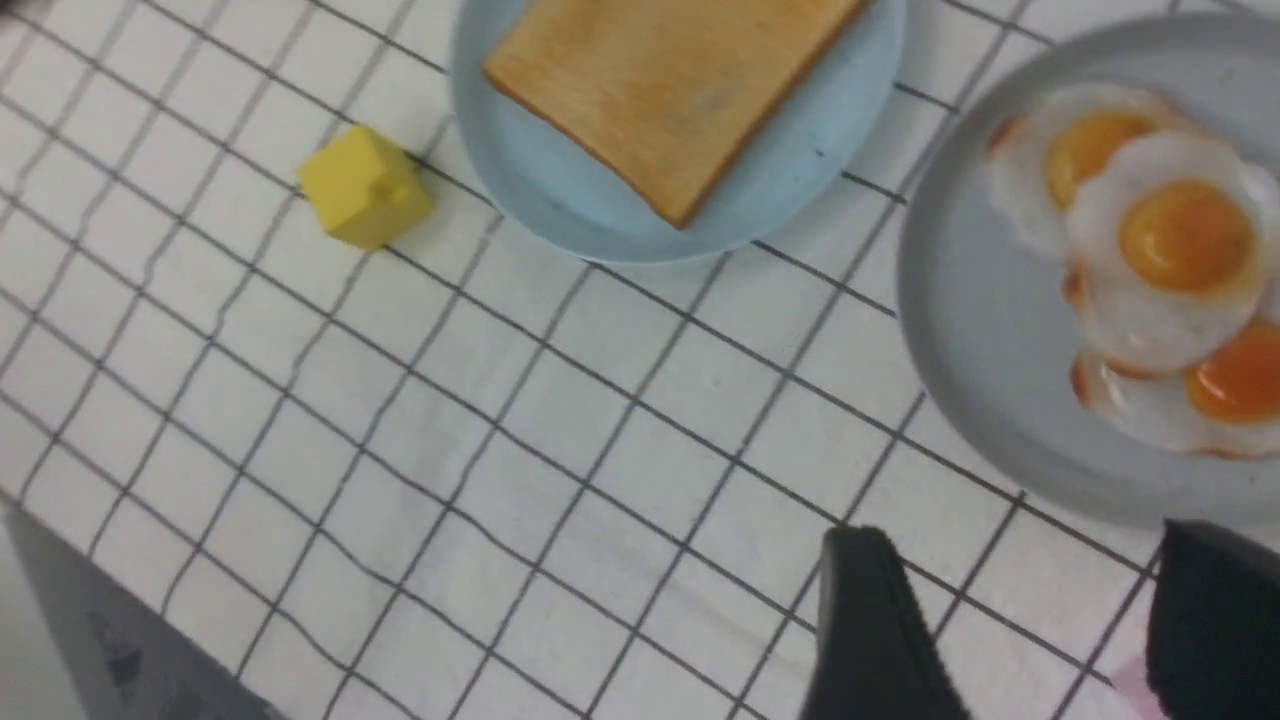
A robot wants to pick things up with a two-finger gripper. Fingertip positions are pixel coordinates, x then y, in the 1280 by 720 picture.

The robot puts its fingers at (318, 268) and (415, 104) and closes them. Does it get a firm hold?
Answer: Yes

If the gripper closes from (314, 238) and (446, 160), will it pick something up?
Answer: Yes

